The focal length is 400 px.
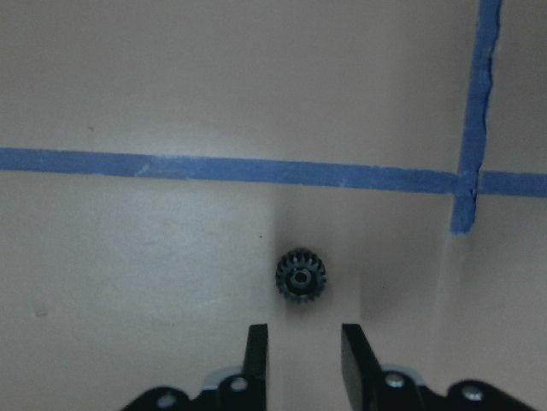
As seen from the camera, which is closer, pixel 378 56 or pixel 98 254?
pixel 378 56

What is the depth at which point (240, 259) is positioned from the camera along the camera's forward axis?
0.181 metres

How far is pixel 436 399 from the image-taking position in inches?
4.38

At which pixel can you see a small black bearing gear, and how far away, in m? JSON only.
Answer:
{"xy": [299, 274], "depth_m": 0.175}

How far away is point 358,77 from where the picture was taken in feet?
0.542

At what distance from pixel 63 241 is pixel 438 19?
0.623ft

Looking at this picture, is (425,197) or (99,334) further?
(99,334)

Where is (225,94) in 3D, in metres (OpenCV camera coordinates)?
(-0.021, -0.047, 0.170)

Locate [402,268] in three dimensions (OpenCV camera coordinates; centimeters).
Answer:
(5.7, 2.8, 17.7)

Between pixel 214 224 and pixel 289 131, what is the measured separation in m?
0.053

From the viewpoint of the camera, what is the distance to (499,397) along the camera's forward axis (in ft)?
0.336

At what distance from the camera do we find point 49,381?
19.8cm

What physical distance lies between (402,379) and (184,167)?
119 millimetres

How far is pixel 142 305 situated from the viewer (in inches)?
7.40

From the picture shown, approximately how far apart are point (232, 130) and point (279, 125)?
0.067 ft

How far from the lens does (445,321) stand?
18.0 centimetres

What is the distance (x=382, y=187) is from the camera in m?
0.172
